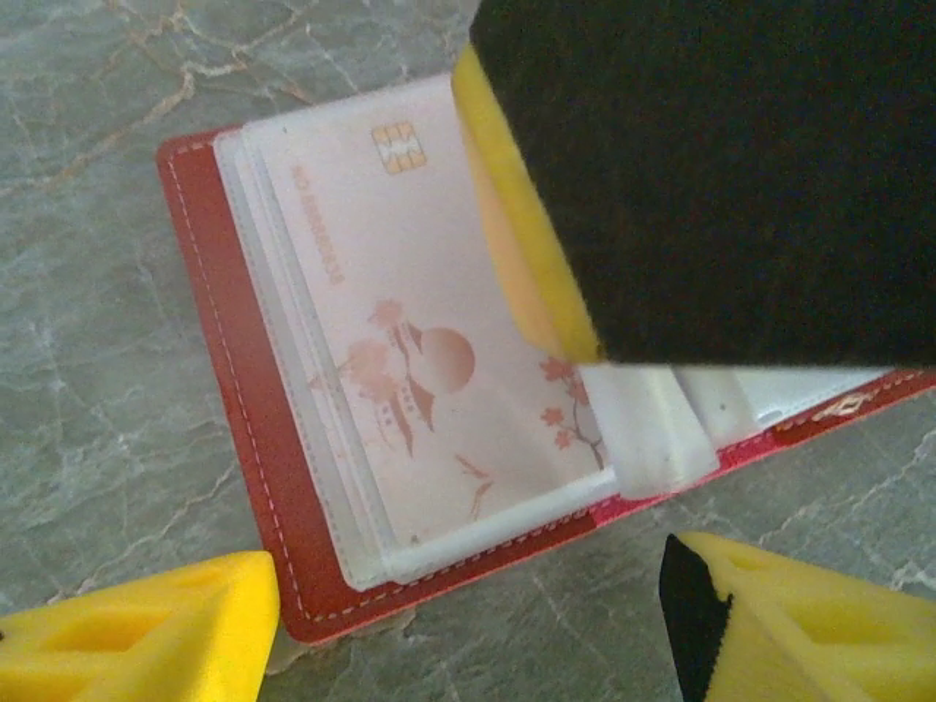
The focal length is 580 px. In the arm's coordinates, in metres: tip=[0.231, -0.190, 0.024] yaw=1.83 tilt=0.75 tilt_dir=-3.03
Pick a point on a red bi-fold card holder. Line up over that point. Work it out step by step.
Red bi-fold card holder: pixel (417, 449)
Spot straight below the gripper: (464, 563)
Offset right in the image ≈ -0.008 m
Offset up in the image ≈ 0.020 m
Image right, in the arm's axes = (cos(yaw), sin(yaw)) = (cos(1.83), sin(1.83)) = (-0.256, 0.967)
Image up, in the arm's axes = (-sin(yaw), cos(yaw)) = (-0.967, -0.256)
Move = offset right · image right + offset up · image up = -0.008 · (-0.256, 0.967) + 0.020 · (-0.967, -0.256) = (-0.017, -0.013) m
New position = tip + move = (0.231, -0.190) + (-0.017, -0.013) = (0.214, -0.203) m
Length of the move = √((-0.017)² + (-0.013)²) = 0.021 m
Lined up before the move (within 0.02 m)? 0.021 ≥ 0.02, so no
